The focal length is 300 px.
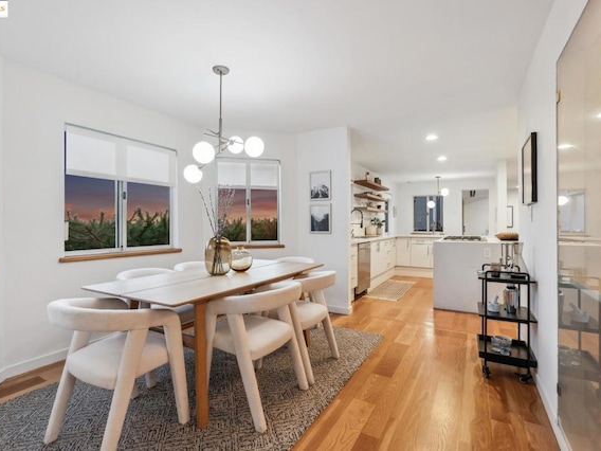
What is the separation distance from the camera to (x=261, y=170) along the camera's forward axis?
4531 millimetres

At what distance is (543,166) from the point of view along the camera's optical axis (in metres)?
2.03

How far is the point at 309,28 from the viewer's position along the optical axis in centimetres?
204

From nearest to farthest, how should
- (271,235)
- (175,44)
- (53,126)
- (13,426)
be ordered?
(13,426) → (175,44) → (53,126) → (271,235)

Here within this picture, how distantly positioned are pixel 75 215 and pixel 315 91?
2681 millimetres

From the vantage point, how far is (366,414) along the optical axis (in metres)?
1.93

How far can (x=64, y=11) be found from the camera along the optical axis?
1.85 metres

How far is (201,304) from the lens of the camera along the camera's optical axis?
180 centimetres

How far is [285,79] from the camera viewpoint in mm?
2787

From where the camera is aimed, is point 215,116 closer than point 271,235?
Yes

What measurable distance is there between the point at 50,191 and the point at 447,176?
8.18 metres

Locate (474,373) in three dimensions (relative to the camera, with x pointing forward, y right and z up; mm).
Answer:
(2490, 1411, -1198)

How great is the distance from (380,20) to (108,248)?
3.29 m

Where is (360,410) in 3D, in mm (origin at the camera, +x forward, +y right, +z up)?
(1976, 386, -1199)

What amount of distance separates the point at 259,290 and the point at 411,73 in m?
2.30

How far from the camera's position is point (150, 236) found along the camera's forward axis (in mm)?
3637

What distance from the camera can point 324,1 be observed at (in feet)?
5.90

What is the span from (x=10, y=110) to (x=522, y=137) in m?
4.51

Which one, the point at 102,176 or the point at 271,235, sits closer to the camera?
the point at 102,176

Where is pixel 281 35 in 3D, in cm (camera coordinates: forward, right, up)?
(212, -13, 133)

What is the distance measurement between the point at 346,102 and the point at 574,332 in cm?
274

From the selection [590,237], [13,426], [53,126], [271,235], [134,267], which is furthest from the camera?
[271,235]

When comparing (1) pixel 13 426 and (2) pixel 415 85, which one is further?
(2) pixel 415 85
